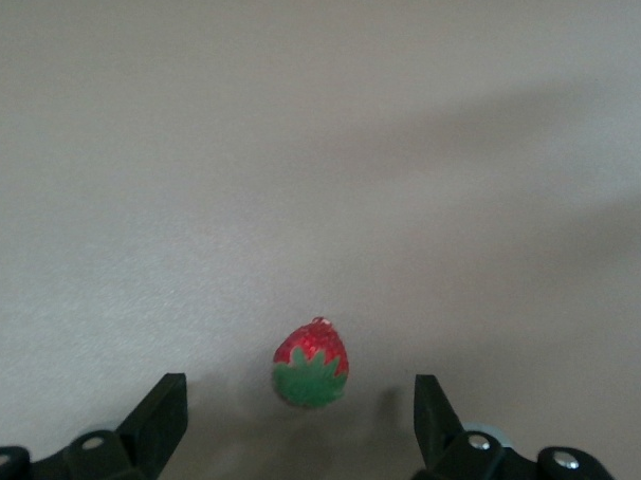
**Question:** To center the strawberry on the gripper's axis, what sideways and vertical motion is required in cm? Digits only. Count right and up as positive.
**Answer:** [+0.4, +1.0]

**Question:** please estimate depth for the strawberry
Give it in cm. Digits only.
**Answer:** 16.1

